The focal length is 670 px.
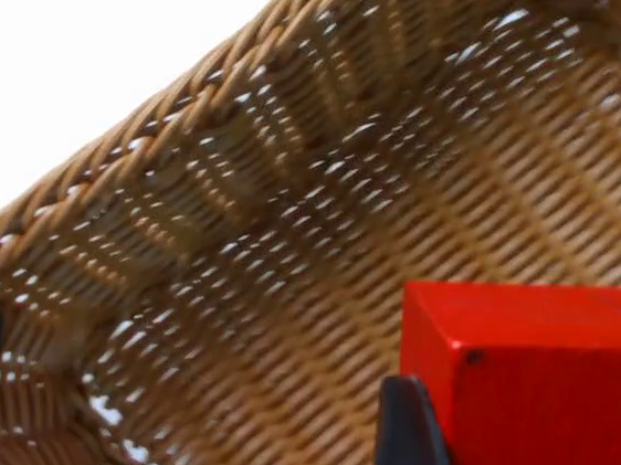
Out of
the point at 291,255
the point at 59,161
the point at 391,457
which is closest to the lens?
the point at 391,457

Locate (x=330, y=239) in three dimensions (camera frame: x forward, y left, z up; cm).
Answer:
(26.5, -0.8, -0.3)

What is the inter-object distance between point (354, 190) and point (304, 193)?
20mm

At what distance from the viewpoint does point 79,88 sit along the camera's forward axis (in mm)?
329

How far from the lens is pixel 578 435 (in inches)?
3.78

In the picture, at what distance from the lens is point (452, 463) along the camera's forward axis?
3.76 inches

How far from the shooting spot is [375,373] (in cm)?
25.4

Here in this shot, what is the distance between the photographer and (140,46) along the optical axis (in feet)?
1.094

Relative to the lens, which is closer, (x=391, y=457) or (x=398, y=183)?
(x=391, y=457)

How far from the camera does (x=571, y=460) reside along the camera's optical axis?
0.315ft

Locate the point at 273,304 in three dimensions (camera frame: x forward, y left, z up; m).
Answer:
(0.261, 0.014, -0.028)

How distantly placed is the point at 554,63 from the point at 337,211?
10.7 cm

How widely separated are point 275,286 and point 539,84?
134mm

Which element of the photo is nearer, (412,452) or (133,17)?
(412,452)

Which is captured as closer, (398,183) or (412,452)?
(412,452)

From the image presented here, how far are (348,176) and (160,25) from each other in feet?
0.448

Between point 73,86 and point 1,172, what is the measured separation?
5.3 cm

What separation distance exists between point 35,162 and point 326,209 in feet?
0.487

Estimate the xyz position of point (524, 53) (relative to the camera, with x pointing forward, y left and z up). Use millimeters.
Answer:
(278, -87, 73)

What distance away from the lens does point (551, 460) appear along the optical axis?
0.096 m

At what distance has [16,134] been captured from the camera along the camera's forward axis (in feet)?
1.063

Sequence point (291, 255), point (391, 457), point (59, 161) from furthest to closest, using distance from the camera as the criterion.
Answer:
1. point (59, 161)
2. point (291, 255)
3. point (391, 457)

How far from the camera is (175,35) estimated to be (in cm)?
33.5
